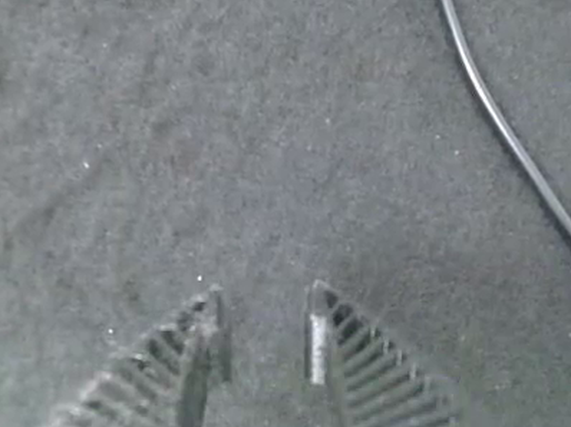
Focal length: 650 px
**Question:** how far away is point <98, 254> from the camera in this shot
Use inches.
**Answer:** 6.0 in, roughly.

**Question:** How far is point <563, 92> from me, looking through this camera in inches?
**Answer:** It's about 6.1 in away.

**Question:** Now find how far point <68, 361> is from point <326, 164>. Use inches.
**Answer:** Close to 3.0 in.

